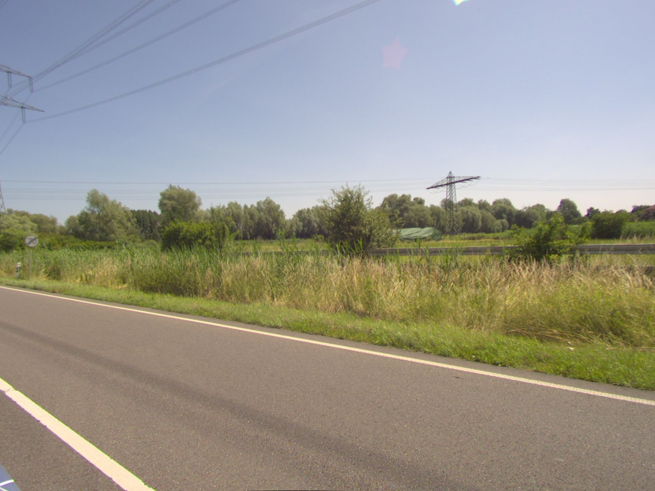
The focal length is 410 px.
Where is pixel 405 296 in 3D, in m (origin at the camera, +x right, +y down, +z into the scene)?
(1.65, 1.07, 8.92)

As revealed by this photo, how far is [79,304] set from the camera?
1143 centimetres

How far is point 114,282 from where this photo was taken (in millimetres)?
16412

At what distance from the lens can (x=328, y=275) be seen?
11.7 m

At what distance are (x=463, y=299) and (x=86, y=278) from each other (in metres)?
16.1

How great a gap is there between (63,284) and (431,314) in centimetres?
1759

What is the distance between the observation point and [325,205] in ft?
64.3

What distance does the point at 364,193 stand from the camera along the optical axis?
18751mm

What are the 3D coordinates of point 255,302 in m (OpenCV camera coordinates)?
(-1.91, 1.47, 10.60)

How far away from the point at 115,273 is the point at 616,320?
17109mm

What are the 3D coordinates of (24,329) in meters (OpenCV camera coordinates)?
(-5.93, 1.59, 7.57)

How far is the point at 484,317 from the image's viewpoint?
7.61m

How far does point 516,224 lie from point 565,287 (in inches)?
362

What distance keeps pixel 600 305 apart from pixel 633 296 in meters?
0.55

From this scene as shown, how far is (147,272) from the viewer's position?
13759mm

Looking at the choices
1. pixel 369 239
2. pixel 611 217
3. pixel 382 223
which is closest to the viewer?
pixel 369 239

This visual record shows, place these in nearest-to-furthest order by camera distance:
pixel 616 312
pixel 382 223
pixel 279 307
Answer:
1. pixel 616 312
2. pixel 279 307
3. pixel 382 223

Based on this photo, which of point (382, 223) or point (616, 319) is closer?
point (616, 319)

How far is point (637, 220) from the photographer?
69.8 meters

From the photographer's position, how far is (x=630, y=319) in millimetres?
6386

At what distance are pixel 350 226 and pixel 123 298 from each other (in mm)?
10540

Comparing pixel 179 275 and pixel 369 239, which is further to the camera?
pixel 369 239

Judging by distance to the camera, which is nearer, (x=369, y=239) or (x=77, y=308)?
(x=77, y=308)
